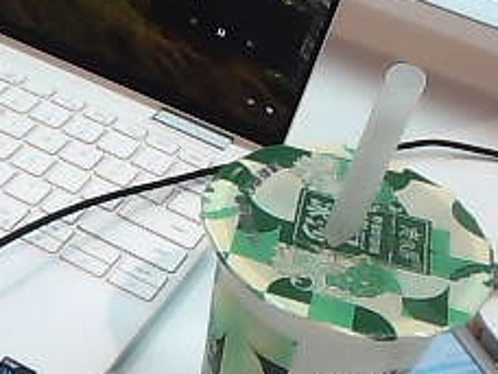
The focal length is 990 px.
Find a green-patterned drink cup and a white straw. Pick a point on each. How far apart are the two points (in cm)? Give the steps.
Green-patterned drink cup: at (319, 326), depth ≈ 28.0 cm
White straw: at (402, 90), depth ≈ 26.2 cm
Gap across the image ≈ 6.6 cm
Depth gap = 28.0 - 26.2 = 1.8 cm
Straight-line distance = √(gap across the image² + depth gap²) = √(6.6² + 1.8²) = 6.8 cm
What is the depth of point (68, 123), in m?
0.483
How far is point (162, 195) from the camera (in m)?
0.450
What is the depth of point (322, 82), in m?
0.559
